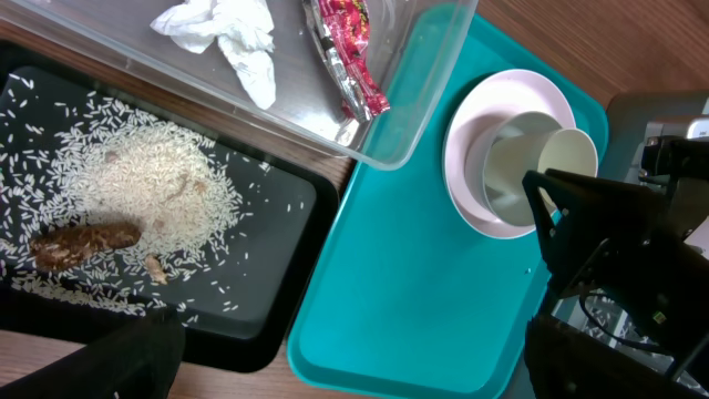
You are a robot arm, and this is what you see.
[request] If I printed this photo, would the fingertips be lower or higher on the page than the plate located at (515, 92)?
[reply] lower
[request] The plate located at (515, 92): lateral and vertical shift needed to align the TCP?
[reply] 177 mm to the right and 5 mm up
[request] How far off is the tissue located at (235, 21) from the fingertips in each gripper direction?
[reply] 86 mm to the left, 75 mm up and 214 mm forward
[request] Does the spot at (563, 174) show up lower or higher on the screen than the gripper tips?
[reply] higher
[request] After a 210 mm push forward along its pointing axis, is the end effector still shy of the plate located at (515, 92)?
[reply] yes
